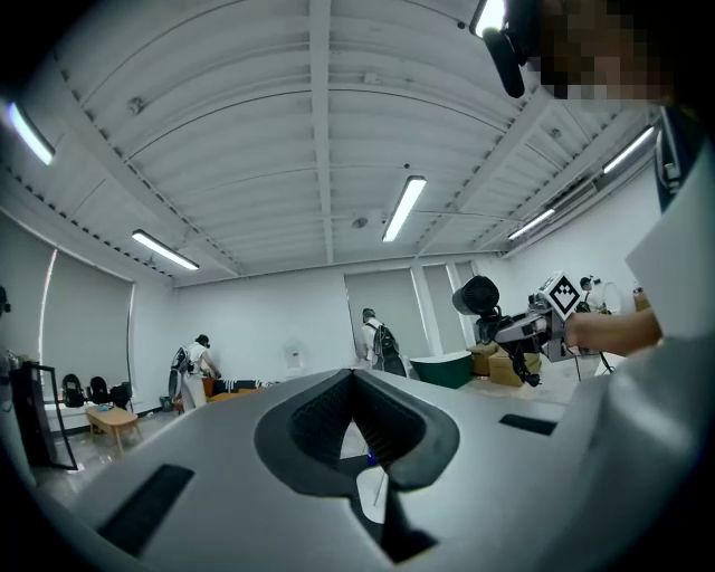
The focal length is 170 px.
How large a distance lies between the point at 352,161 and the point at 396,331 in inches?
122.11

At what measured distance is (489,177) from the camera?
153.0 centimetres

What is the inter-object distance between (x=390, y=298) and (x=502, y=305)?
10.808ft

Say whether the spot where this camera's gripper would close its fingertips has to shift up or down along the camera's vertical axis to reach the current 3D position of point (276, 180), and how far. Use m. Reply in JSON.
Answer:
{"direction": "up", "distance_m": 1.145}

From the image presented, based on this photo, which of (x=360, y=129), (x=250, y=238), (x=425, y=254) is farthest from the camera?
(x=425, y=254)

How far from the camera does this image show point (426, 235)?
3.202 metres

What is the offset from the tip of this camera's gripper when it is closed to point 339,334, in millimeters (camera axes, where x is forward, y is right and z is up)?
(3060, -317, -916)

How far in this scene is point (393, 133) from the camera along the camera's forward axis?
120.5cm

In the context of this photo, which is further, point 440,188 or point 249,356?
point 249,356

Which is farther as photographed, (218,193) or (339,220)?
(339,220)

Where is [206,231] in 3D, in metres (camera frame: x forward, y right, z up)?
(1.896, -2.145, 0.764)

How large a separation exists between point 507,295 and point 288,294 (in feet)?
18.936

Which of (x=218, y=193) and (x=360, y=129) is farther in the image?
(x=218, y=193)

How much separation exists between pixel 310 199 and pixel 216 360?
11.490 ft

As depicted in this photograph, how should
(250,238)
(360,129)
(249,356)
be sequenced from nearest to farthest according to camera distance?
(360,129) → (250,238) → (249,356)

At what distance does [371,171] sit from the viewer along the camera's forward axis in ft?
5.337

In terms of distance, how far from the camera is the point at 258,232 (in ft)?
7.451

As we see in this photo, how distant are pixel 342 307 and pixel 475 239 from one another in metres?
3.737

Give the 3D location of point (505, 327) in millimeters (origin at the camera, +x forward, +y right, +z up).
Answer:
(255, 289, -83)

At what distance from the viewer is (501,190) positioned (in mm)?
1968

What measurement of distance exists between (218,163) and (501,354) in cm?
465.6

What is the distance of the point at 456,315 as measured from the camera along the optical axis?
3682 millimetres

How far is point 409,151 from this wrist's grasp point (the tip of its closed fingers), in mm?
1997

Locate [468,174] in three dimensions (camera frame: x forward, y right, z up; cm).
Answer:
(172.1, 148.7, 144.1)

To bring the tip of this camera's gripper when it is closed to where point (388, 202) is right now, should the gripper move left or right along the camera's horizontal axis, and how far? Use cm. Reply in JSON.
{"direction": "right", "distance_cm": 45.3}

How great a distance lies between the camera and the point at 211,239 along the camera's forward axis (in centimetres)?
208.9

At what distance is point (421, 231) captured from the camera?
10.137ft
